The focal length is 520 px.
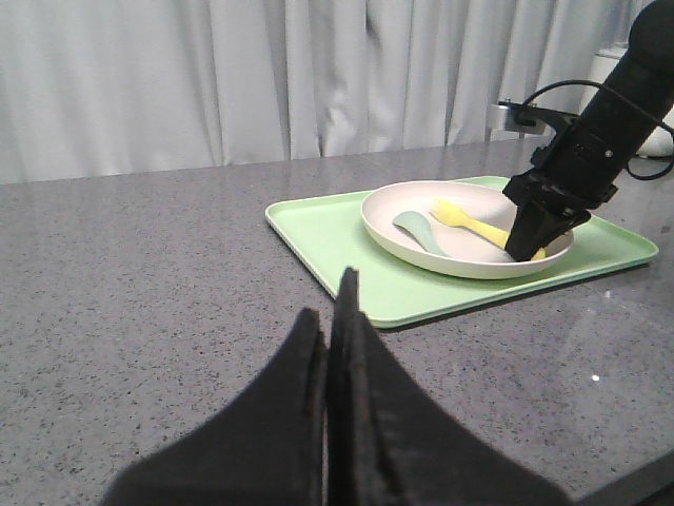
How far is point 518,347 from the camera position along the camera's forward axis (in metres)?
0.406

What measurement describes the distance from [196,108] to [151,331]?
42.7cm

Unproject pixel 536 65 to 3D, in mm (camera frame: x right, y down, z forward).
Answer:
(379, -312, 992)

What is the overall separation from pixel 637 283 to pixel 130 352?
1.518 feet

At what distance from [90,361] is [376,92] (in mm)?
643

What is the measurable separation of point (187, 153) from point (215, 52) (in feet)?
0.491

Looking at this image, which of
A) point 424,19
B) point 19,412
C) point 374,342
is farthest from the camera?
point 424,19

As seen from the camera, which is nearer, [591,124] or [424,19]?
[591,124]

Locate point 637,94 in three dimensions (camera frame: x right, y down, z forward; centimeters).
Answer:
(23.6, -10.6, 40.9)

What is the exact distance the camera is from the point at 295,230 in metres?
0.578

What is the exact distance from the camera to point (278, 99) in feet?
2.609

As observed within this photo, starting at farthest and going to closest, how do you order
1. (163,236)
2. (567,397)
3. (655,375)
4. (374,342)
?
(163,236)
(655,375)
(567,397)
(374,342)

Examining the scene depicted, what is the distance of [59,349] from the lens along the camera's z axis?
0.379m

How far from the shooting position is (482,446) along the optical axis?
2.65 inches

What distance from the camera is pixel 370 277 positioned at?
1.596 ft

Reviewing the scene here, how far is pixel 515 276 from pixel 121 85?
551 millimetres

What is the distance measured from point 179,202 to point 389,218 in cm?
26.3

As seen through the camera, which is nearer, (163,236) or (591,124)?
(591,124)

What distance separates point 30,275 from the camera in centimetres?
47.1

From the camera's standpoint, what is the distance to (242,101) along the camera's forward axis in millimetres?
759

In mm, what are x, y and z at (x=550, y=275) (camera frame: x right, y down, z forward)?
(206, 45, 505)

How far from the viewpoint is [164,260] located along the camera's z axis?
0.507m
